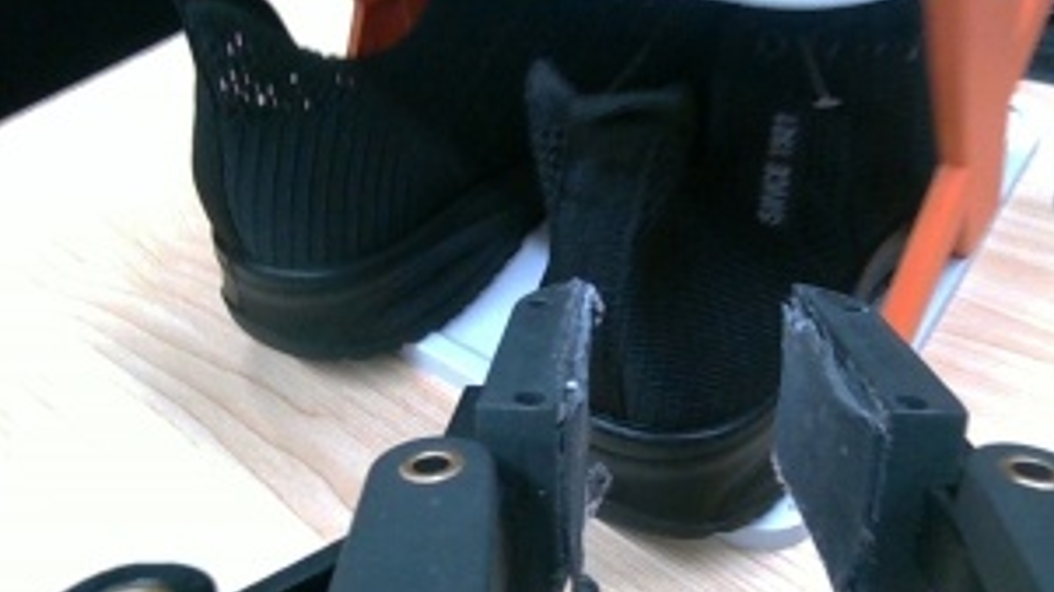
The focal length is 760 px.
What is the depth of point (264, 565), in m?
0.231
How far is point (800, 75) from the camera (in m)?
0.217
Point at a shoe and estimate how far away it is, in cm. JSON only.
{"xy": [737, 194], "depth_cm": 20.7}
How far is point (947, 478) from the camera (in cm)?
7.7
